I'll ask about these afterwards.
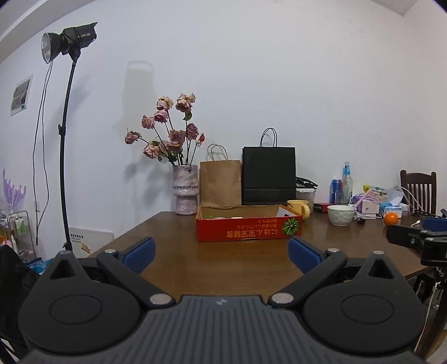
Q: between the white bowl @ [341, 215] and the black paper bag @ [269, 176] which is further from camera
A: the black paper bag
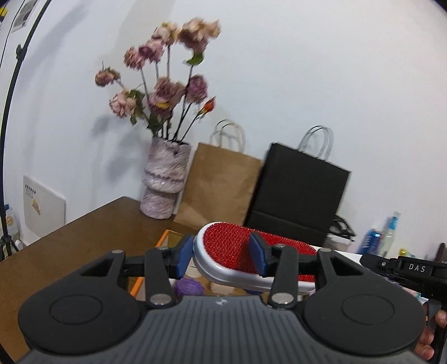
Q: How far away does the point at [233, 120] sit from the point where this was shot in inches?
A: about 25.6 inches
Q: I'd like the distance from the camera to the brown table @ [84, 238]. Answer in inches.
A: about 15.3 inches
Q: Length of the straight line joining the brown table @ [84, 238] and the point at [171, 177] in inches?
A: about 11.7 inches
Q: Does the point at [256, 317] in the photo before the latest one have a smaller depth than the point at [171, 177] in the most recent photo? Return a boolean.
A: true
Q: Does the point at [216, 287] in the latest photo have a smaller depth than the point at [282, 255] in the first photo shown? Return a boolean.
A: true
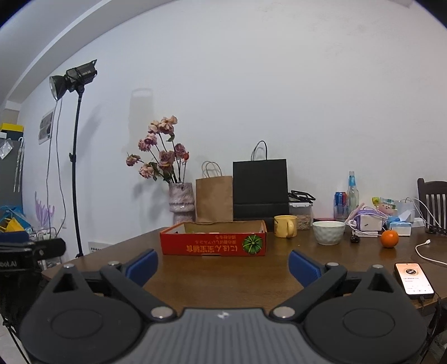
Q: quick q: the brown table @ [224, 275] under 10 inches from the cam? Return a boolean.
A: false
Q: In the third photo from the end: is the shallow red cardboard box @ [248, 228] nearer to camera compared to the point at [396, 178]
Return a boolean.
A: true
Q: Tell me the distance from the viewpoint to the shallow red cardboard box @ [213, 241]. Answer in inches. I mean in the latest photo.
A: about 24.0 inches
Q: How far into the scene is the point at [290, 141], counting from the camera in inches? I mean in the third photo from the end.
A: about 41.8 inches
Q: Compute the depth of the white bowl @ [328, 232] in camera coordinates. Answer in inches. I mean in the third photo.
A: about 24.2 inches
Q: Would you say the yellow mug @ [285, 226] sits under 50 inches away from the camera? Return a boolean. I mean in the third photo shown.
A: true
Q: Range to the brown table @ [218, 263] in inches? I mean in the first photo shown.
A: about 18.0 inches
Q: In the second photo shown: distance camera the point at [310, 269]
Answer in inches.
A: about 3.8 inches
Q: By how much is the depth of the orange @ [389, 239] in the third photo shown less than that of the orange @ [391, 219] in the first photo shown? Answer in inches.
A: 4.6 inches
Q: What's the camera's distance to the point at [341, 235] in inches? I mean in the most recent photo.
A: about 24.3 inches
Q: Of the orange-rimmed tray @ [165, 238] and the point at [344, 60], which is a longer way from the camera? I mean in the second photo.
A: the point at [344, 60]
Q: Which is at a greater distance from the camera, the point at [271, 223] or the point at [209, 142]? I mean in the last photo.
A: the point at [209, 142]
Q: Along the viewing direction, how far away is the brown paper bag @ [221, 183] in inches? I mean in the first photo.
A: about 40.6 inches
